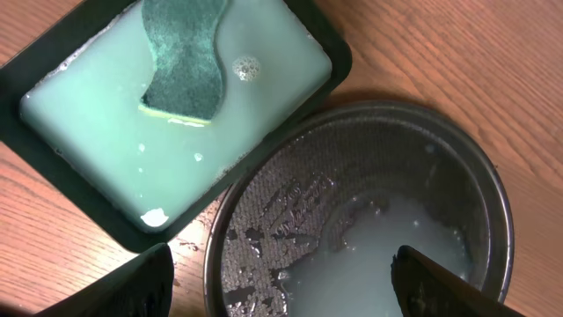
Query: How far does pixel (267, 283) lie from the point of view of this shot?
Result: Roughly 308 mm from the viewpoint.
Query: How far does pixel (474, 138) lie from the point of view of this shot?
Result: Roughly 345 mm from the viewpoint.
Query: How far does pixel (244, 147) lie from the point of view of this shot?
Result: Roughly 286 mm from the viewpoint.
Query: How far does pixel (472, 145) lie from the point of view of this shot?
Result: Roughly 324 mm from the viewpoint.
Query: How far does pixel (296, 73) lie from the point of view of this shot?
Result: Roughly 288 mm from the viewpoint.
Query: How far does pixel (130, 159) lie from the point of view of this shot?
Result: Roughly 268 mm from the viewpoint.
